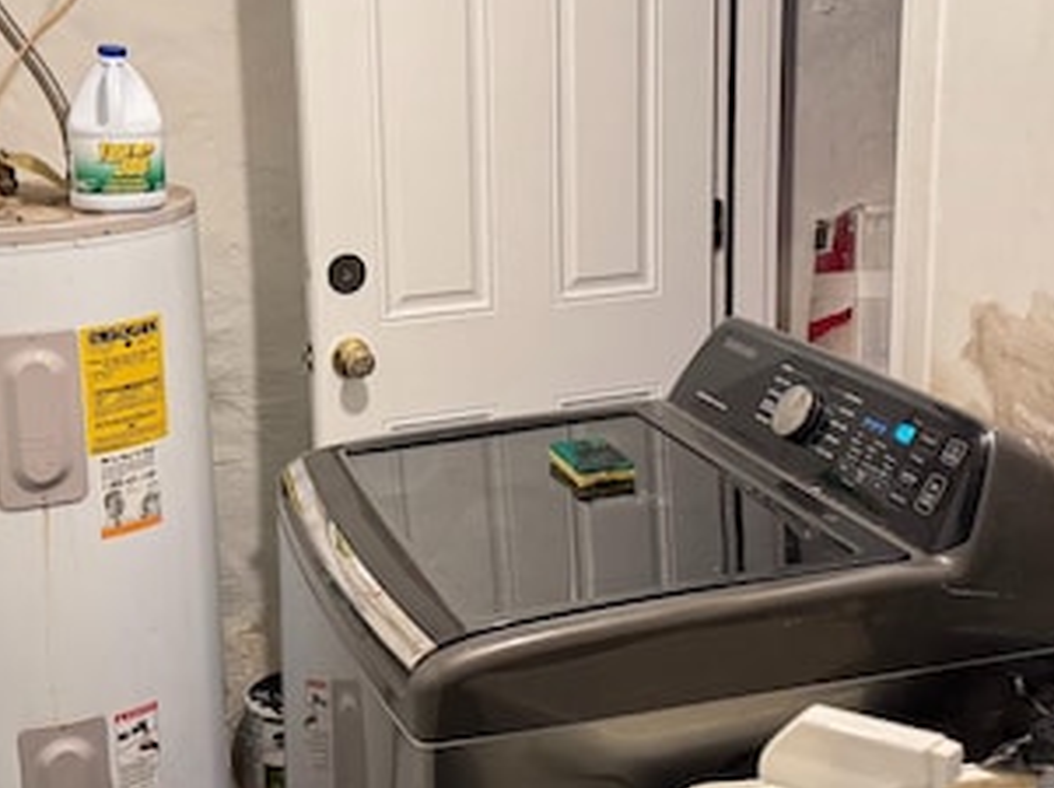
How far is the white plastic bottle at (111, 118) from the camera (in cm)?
198.5
